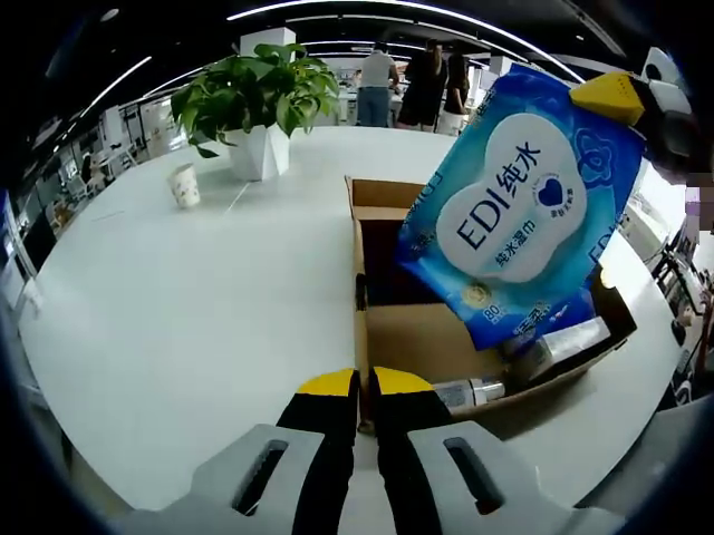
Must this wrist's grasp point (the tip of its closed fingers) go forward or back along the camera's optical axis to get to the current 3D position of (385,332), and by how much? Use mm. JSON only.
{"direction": "forward", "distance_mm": 94}

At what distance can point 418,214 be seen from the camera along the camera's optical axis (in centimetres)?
13.9

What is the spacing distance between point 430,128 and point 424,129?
0.254ft

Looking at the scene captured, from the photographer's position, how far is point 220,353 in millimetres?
193

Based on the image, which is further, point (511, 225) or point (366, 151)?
point (366, 151)

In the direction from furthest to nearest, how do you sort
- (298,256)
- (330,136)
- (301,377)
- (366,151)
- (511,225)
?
(330,136), (366,151), (298,256), (301,377), (511,225)

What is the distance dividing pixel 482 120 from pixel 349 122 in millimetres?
3533

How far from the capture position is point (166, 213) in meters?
0.388

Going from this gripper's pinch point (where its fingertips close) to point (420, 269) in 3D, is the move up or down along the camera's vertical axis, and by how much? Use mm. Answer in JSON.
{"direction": "up", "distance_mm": 48}

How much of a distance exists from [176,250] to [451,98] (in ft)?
10.155

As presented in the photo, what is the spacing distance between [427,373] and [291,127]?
393mm

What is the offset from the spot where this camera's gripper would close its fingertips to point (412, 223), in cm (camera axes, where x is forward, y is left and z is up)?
(1.9, -3.2, 7.6)

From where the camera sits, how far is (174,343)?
0.622 ft

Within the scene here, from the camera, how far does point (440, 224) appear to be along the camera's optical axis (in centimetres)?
13.3

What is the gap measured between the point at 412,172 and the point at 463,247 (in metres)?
0.449

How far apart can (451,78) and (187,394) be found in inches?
127.68

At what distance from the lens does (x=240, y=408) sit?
0.157 m

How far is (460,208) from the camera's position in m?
0.121

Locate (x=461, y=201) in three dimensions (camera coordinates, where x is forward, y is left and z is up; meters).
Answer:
(0.119, -0.053, 0.035)

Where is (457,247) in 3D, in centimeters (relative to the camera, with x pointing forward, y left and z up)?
(13.1, -5.5, 1.0)

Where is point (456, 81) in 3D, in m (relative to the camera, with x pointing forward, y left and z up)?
(2.018, -1.100, 2.195)

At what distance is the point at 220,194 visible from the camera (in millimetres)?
432

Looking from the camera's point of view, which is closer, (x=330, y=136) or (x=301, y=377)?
(x=301, y=377)

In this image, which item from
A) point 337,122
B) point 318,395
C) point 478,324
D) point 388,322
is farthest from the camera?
point 337,122

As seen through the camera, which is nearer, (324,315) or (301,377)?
(301,377)

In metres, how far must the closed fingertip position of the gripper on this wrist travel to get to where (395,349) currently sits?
0.087

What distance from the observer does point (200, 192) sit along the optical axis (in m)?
0.449
